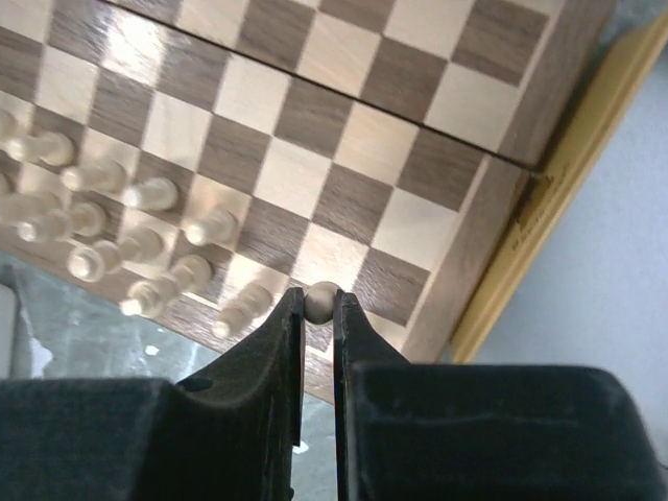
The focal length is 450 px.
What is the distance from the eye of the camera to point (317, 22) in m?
0.196

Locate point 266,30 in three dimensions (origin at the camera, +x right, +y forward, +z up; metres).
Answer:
(-0.030, 0.201, 0.098)

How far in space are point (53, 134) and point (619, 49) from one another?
25.8 cm

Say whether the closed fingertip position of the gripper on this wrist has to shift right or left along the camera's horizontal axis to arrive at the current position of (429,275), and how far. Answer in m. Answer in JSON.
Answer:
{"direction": "right", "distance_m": 0.047}

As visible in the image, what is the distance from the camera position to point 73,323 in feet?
0.927

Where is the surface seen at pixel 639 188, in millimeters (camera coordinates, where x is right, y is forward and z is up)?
(141, 205, 29)

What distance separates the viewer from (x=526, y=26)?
182mm

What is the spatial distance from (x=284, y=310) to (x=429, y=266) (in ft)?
0.343

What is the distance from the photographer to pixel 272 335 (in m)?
0.103

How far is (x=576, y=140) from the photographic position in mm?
179

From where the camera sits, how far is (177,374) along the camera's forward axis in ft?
0.906

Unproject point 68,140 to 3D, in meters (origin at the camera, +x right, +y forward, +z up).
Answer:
(-0.134, 0.229, 0.056)

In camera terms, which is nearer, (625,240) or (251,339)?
(251,339)

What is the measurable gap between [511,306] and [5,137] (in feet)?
0.896

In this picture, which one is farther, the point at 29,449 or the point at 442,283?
the point at 442,283

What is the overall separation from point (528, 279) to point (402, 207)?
76 mm

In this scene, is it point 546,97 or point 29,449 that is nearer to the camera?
point 29,449

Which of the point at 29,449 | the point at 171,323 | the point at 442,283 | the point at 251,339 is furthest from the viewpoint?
the point at 171,323

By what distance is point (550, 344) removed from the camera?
227mm

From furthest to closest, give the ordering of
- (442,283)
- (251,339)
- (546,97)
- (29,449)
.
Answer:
(442,283) → (546,97) → (251,339) → (29,449)

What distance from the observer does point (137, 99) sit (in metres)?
0.218

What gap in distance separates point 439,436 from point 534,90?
19.0 centimetres

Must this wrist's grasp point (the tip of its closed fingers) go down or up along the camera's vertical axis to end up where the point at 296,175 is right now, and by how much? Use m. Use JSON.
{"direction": "up", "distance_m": 0.053}

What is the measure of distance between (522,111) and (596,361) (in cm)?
13.2

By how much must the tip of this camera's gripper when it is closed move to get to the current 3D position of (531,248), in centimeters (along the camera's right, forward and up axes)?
(7.8, 2.1, 1.9)

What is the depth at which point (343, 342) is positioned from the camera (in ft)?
0.320

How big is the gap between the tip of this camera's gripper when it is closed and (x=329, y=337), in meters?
0.081
